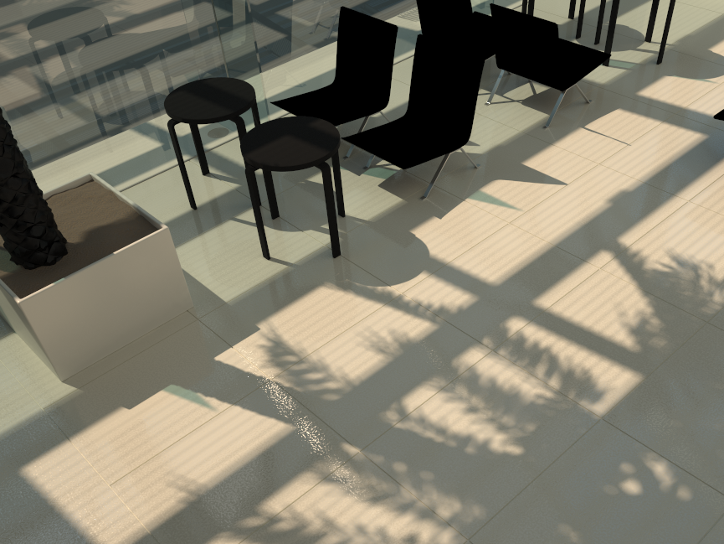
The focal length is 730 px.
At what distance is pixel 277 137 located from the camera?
527 cm

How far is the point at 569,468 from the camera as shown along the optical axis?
12.5 ft

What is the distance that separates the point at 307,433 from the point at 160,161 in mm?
3330

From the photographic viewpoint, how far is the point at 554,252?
531 centimetres

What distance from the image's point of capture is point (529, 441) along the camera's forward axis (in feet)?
13.0

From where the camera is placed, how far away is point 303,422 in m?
4.21

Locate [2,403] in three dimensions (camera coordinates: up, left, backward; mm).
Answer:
(-811, 2224, -4519)

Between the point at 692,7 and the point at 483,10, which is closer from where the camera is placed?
the point at 483,10

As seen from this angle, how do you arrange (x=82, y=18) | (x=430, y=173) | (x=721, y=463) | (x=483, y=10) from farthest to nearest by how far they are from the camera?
1. (x=483, y=10)
2. (x=430, y=173)
3. (x=82, y=18)
4. (x=721, y=463)

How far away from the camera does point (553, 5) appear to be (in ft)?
29.3

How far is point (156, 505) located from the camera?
3.81 metres

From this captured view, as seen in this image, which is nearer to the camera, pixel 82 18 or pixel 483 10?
pixel 82 18

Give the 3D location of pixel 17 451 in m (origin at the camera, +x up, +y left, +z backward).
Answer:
(-1.04, 2.00, -4.20)

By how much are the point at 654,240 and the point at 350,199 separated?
7.70 feet

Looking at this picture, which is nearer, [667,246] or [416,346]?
[416,346]

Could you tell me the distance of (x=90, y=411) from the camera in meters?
4.40

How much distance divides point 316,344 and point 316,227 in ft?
4.32

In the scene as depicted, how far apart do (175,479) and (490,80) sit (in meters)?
5.21

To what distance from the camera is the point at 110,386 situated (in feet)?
15.0

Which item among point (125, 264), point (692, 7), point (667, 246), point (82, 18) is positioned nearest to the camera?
point (125, 264)

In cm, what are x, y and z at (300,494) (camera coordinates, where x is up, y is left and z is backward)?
(-119, 34, -380)

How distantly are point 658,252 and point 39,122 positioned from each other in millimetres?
4588

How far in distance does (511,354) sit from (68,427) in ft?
8.95
